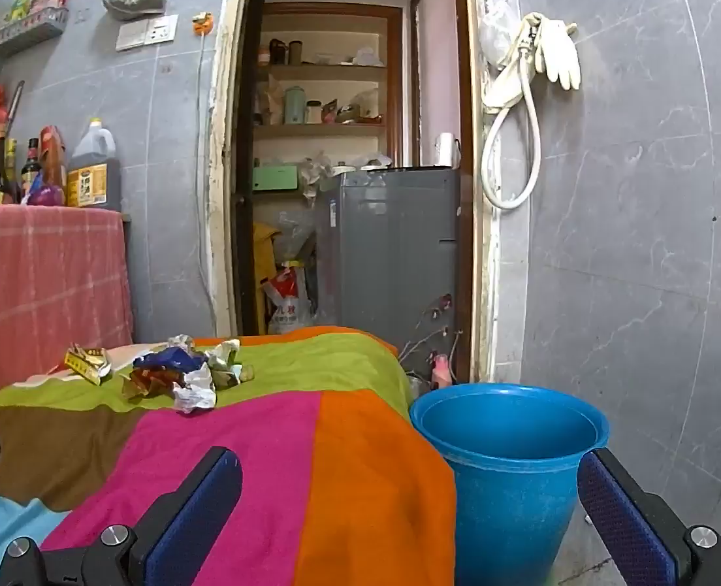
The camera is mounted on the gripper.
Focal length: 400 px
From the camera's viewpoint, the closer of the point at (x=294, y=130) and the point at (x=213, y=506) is the point at (x=213, y=506).
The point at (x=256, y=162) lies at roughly 6.7 ft from the camera.
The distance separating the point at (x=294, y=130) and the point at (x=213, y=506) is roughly 7.6 ft.
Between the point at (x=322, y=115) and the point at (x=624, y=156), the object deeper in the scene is the point at (x=322, y=115).
